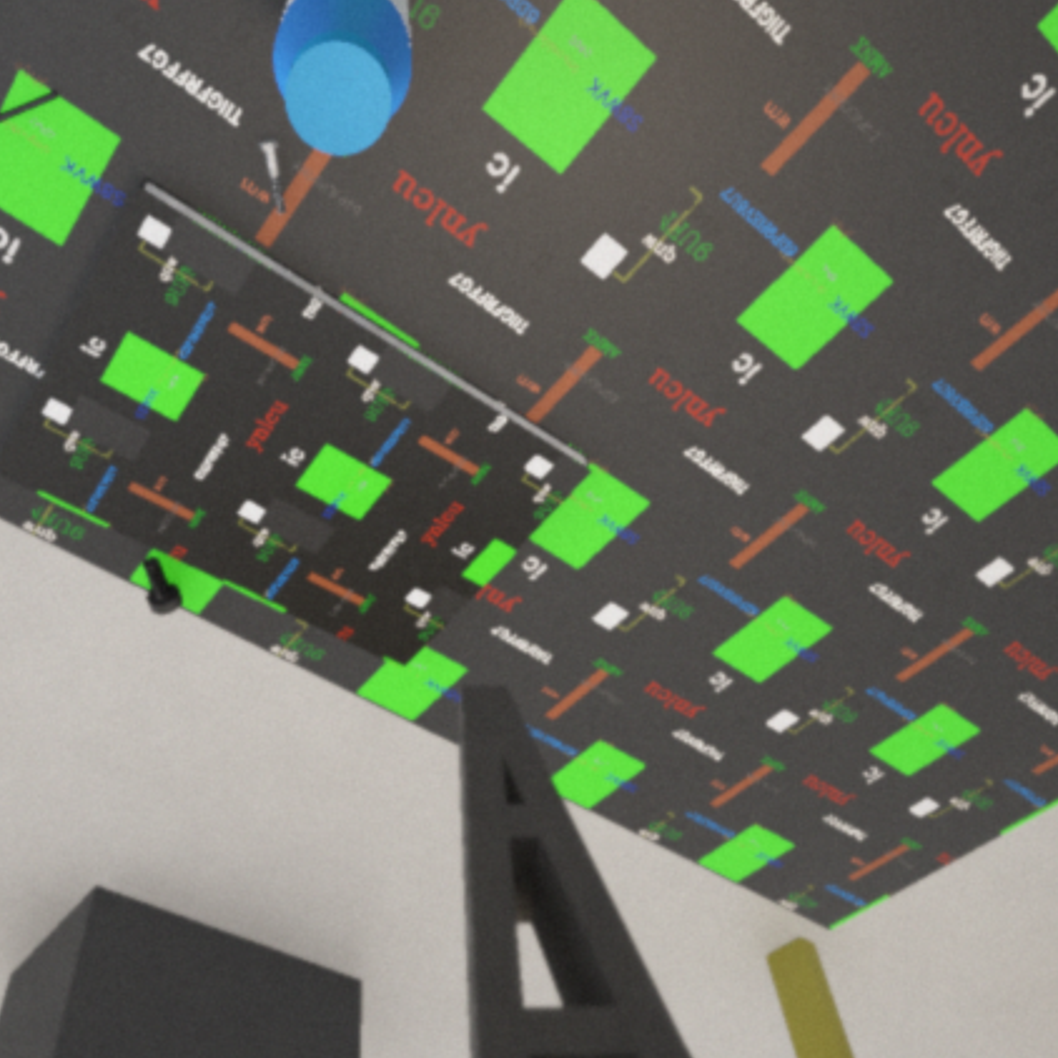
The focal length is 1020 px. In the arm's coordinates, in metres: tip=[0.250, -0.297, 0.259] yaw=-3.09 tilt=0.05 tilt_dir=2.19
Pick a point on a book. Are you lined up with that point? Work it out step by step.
Book: pixel (279, 437)
Spot straight below the gripper: (320, 77)
Offset right in the picture ≈ -0.040 m
Offset up in the picture ≈ -0.189 m
Picture right, in the arm's axes = (cos(yaw), sin(yaw)) = (cos(-3.09), sin(-3.09)) = (-0.999, -0.052)
Picture up, in the arm's axes = (-sin(yaw), cos(yaw)) = (0.052, -0.999)
Move = offset right × picture right + offset up × picture up = -0.040 × (-0.999, -0.052) + (-0.189) × (0.052, -0.999) = (0.030, 0.191) m
Target = tip + move = (0.250, -0.297) + (0.030, 0.191) = (0.280, -0.106) m
Distance to move = √(0.030² + 0.191²) = 0.193 m
Lined up (within 0.02 m)? 0.193 ≥ 0.02, so no
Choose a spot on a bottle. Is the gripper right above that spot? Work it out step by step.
Bottle: pixel (344, 63)
Spot straight below the gripper: (320, 77)
Offset right in the picture ≈ 0.007 m
Offset up in the picture ≈ 0.003 m
Picture right, in the arm's axes = (cos(yaw), sin(yaw)) = (cos(-3.09), sin(-3.09)) = (-0.999, -0.052)
Picture up, in the arm's axes = (-sin(yaw), cos(yaw)) = (0.052, -0.999)
Move = offset right × picture right + offset up × picture up = 0.007 × (-0.999, -0.052) + 0.003 × (0.052, -0.999) = (-0.007, -0.003) m
Target = tip + move = (0.250, -0.297) + (-0.007, -0.003) = (0.243, -0.300) m
Distance to move = √((-0.007)² + (-0.003)²) = 0.008 m
Lined up (within 0.02 m)? 0.008 < 0.02, so yes
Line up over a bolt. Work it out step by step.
Bolt: pixel (274, 171)
Spot straight below the gripper: (320, 77)
Offset right in the picture ≈ -0.029 m
Offset up in the picture ≈ -0.067 m
Picture right, in the arm's axes = (cos(yaw), sin(yaw)) = (cos(-3.09), sin(-3.09)) = (-0.999, -0.052)
Picture up, in the arm's axes = (-sin(yaw), cos(yaw)) = (0.052, -0.999)
Move = offset right × picture right + offset up × picture up = -0.029 × (-0.999, -0.052) + (-0.067) × (0.052, -0.999) = (0.025, 0.068) m
Target = tip + move = (0.250, -0.297) + (0.025, 0.068) = (0.275, -0.229) m
Distance to move = √(0.025² + 0.068²) = 0.072 m
Lined up before moving (within 0.02 m)? 0.072 ≥ 0.02, so no
